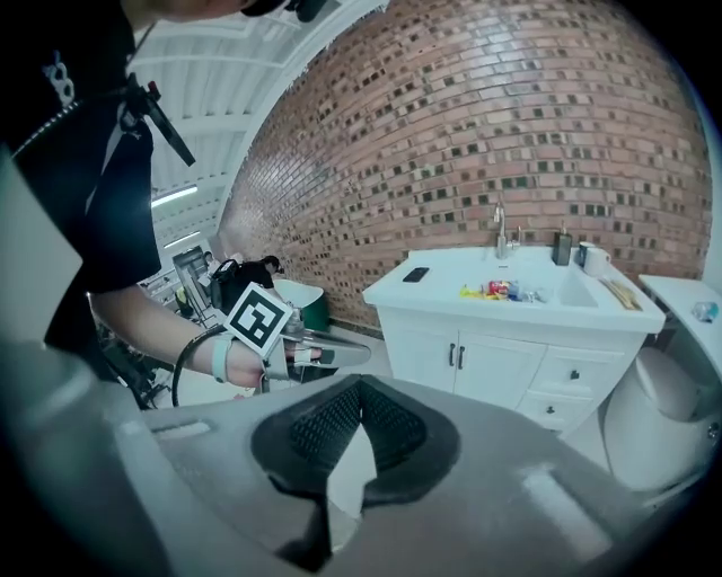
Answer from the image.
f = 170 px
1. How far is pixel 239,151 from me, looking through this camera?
~65.4 in
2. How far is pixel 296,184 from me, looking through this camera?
~52.4 in
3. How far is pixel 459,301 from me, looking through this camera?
~18.0 in
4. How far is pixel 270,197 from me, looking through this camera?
~65.3 in
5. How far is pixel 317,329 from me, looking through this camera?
~65.0 in
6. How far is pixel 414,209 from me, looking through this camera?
~34.6 in
